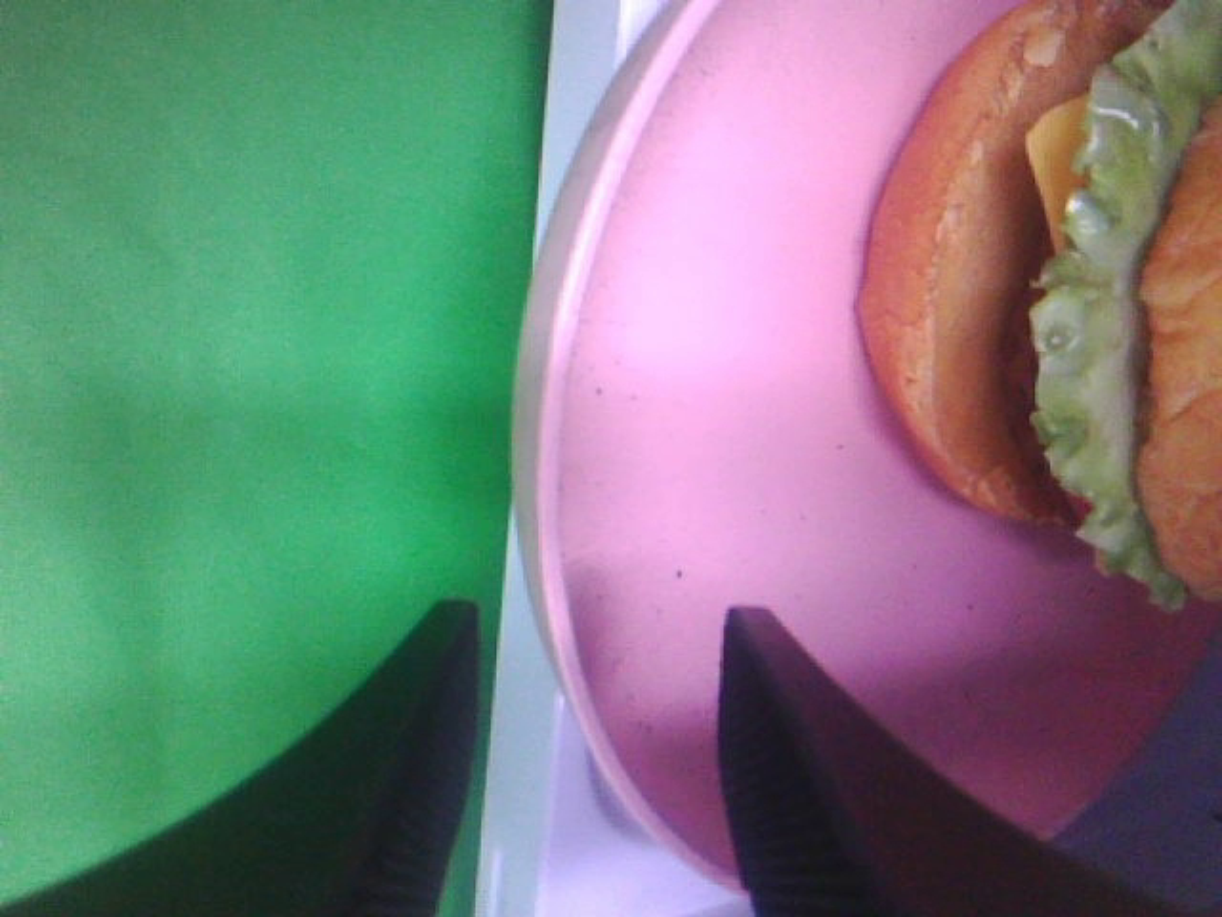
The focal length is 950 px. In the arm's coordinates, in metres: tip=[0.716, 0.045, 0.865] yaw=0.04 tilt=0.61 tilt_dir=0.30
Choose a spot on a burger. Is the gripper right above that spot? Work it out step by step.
Burger: at (1041, 325)
Going straight down, the gripper lands at: (323, 475)
Error right in the picture ~ 0.083 m
Error up in the picture ~ 0.039 m
Picture right, in the arm's axes = (cos(yaw), sin(yaw)) = (cos(0.04), sin(0.04)) = (0.999, 0.040)
Picture up, in the arm's axes = (-sin(yaw), cos(yaw)) = (-0.040, 0.999)
Move = error right * picture right + error up * picture up = 0.083 * (0.999, 0.040) + 0.039 * (-0.040, 0.999) = (0.081, 0.042) m
Goal = tip + move = (0.716, 0.045) + (0.081, 0.042) = (0.797, 0.087) m
Length of the move = sqrt(0.081**2 + 0.042**2) = 0.091 m
Lined up (within 0.02 m)? 0.091 >= 0.02, so no
